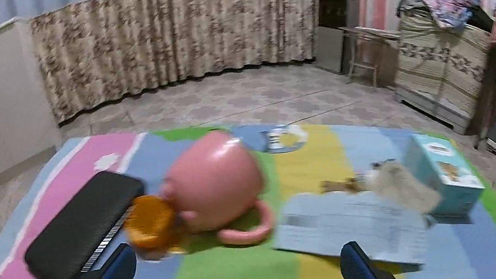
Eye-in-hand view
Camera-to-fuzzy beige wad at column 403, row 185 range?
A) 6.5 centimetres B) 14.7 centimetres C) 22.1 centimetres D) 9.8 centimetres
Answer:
C) 22.1 centimetres
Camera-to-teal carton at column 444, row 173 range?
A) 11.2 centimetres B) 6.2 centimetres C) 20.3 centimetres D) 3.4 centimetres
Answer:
C) 20.3 centimetres
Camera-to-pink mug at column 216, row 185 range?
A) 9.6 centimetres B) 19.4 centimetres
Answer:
B) 19.4 centimetres
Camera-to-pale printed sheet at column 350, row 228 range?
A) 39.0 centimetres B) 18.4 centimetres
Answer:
B) 18.4 centimetres
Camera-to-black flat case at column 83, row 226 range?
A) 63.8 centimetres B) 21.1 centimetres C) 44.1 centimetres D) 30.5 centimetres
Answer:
B) 21.1 centimetres
